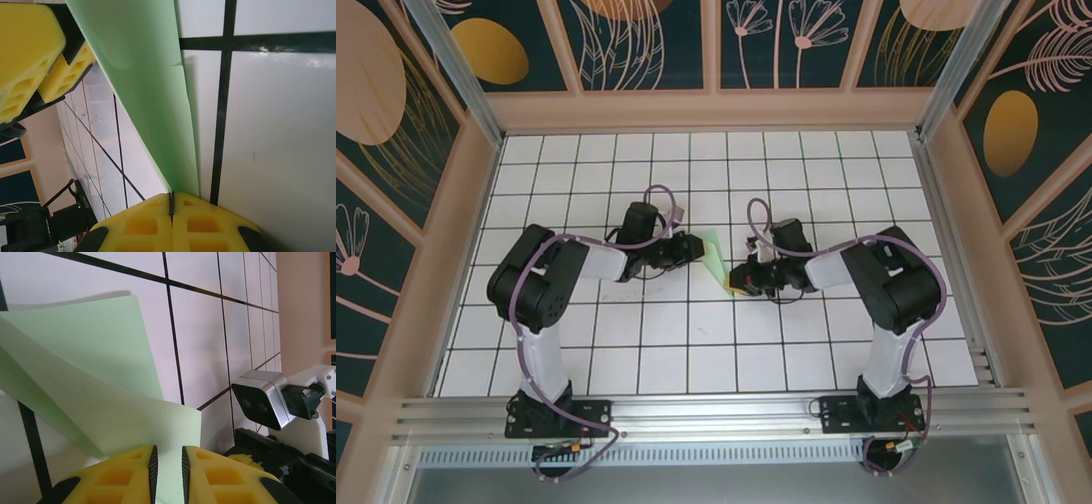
Question: Compute the depth of the paper at [95, 357] in camera coordinates.
Answer: 9.6 cm

Question: Say whether the arm needs to shift left or right to align with the paper at [95, 357].
Answer: Left

Question: Using the camera on my hand, how far up or down is the paper at [95, 357] from where I point?
Answer: Up 3.9 cm

